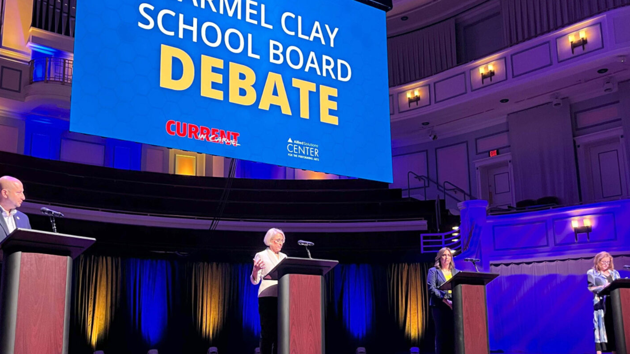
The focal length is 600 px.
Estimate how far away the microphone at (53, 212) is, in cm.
276.8
